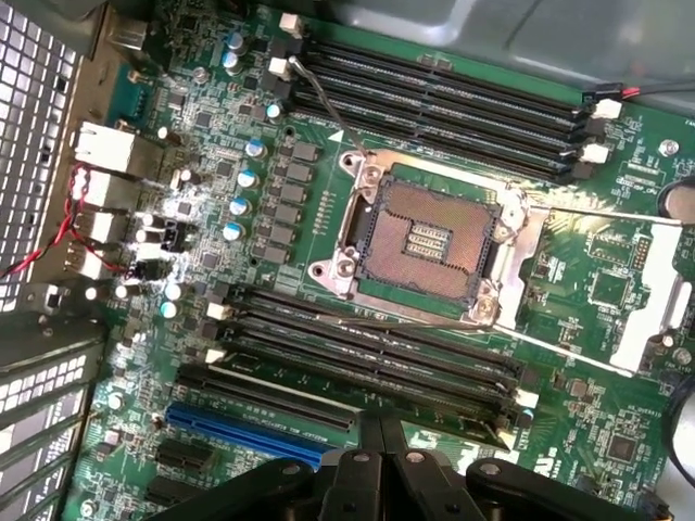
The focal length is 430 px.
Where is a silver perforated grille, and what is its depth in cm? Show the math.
Location: (37, 65)
Edges: (38, 26), (38, 239)
Size in the image = 239 - 26 = 213 px
Actual size: about 8.2 cm
Depth = focal length * actual size / size in the image = 430 * 8.2 / 213 = 16.6 cm
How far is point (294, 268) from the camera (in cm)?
21.3
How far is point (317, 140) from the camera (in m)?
0.210
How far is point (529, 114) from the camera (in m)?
0.204
